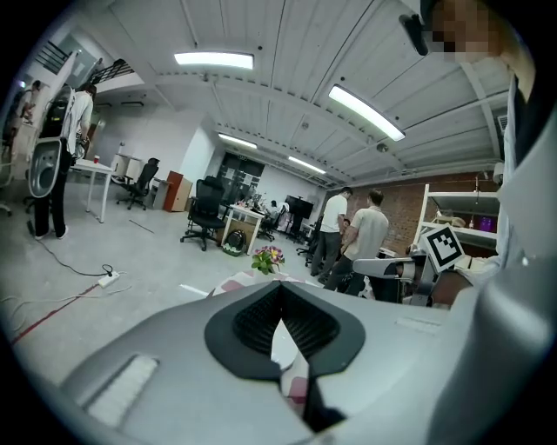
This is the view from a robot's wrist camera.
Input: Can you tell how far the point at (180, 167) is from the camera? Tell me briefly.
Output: About 2.74 m.
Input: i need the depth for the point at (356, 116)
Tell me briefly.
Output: Estimated at 1.74 m.
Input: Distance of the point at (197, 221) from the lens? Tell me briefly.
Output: I'd say 1.71 m.
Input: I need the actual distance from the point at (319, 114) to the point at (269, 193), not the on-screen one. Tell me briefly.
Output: Just about 3.47 m.
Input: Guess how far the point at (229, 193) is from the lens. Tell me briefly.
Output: 4.89 m or so.
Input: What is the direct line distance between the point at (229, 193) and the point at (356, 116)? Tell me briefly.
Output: They're about 4.63 m apart.
